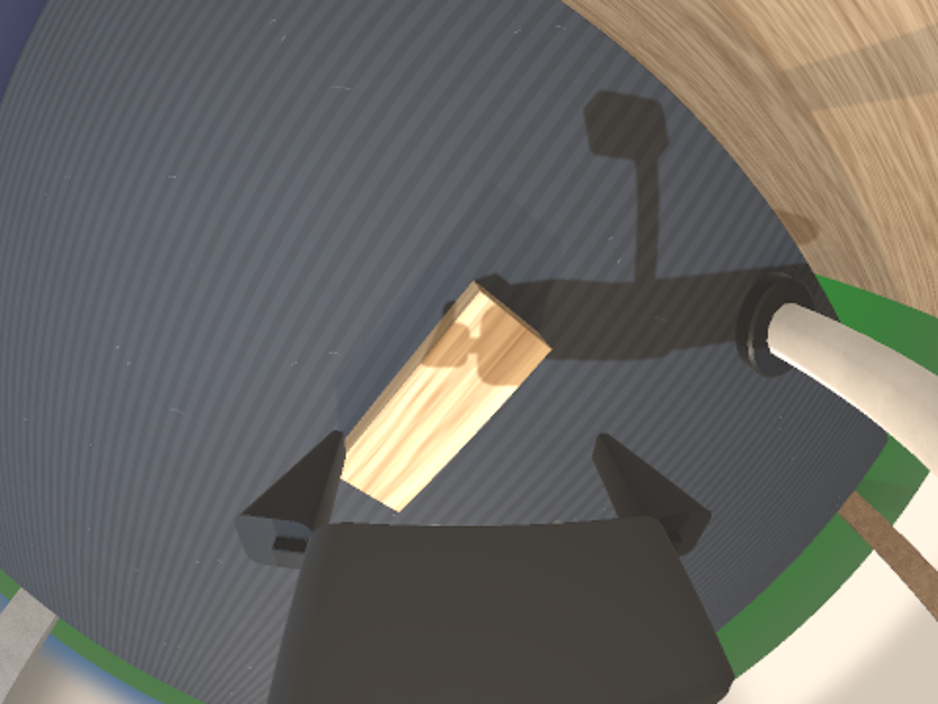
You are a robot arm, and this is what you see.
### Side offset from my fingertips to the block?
From here, 0.5 in to the left.

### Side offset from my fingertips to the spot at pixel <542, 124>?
From here, 2.1 in to the right.

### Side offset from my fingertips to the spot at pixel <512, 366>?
From here, 1.3 in to the right.

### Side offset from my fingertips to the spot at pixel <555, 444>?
From here, 3.1 in to the right.

